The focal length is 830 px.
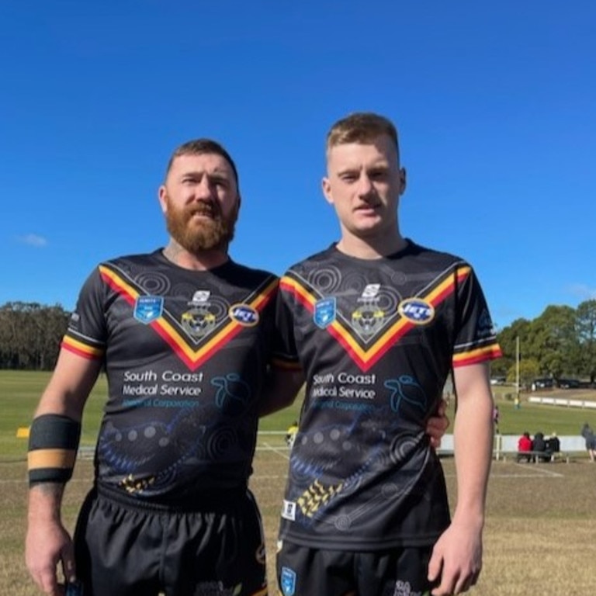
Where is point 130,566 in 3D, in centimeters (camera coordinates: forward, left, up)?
(339, 69, -110)

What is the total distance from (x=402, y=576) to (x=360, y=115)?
1851 mm

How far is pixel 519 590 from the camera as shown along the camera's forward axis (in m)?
8.84

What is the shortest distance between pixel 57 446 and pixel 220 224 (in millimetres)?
1203

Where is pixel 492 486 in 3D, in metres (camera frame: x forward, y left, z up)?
(20.48, -4.81, -4.66)

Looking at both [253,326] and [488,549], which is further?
[488,549]

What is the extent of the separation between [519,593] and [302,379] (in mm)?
6109

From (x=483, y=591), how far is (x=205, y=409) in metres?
6.33

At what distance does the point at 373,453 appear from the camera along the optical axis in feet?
10.4

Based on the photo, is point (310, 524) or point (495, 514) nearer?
point (310, 524)

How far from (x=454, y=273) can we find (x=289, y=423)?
42.0 meters

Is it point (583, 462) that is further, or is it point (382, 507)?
point (583, 462)

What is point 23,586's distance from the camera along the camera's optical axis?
28.2ft

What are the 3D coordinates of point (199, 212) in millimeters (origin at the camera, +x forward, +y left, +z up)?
(3742, 444, 388)

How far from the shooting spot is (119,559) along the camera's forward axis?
3396 mm

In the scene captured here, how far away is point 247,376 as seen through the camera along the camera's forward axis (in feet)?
11.9

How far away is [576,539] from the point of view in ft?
41.5

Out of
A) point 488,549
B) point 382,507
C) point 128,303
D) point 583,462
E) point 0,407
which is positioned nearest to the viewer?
point 382,507

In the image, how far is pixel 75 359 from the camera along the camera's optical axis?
12.0 feet

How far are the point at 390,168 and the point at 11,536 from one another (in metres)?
10.5

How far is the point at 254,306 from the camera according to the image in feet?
12.3

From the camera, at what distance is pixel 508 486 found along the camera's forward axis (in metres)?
20.6

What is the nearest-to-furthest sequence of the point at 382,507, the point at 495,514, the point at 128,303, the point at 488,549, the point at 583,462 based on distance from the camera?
the point at 382,507, the point at 128,303, the point at 488,549, the point at 495,514, the point at 583,462
